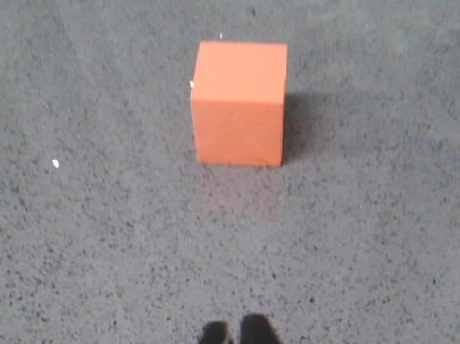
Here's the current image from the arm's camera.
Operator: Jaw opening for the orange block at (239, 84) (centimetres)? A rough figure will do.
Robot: 6 cm wide.
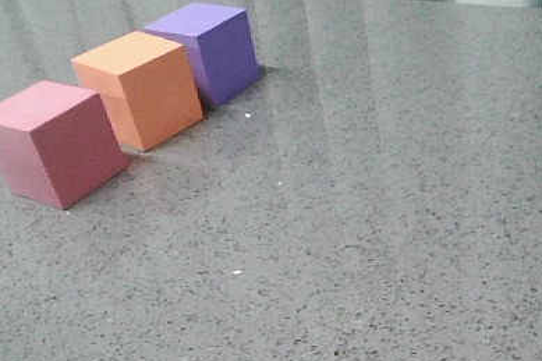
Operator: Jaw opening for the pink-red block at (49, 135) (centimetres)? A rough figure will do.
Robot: 8 cm wide.
